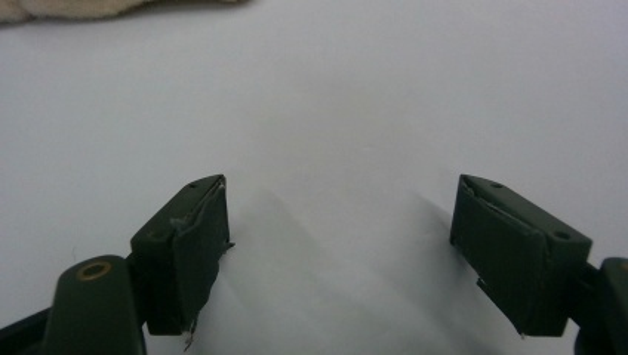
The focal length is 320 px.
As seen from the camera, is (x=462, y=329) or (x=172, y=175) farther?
(x=172, y=175)

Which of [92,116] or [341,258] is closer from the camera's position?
[341,258]

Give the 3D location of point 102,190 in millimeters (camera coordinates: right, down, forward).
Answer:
(-76, 5, 116)

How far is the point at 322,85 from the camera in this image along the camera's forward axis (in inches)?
5.49

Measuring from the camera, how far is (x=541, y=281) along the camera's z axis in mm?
61

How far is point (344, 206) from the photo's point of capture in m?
0.113

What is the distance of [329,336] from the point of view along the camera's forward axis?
0.306 feet

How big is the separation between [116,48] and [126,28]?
14 mm

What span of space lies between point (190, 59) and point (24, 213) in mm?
88

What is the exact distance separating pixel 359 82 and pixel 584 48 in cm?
11.2

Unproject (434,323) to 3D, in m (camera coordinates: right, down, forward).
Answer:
(0.036, 0.043, 0.095)

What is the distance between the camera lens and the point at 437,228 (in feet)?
0.357

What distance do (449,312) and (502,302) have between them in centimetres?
2.9

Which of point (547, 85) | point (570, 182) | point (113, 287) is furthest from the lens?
point (547, 85)

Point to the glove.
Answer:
(89, 8)

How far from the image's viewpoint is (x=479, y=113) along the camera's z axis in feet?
0.433

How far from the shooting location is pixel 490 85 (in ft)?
0.461

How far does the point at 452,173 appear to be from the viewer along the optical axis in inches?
4.67
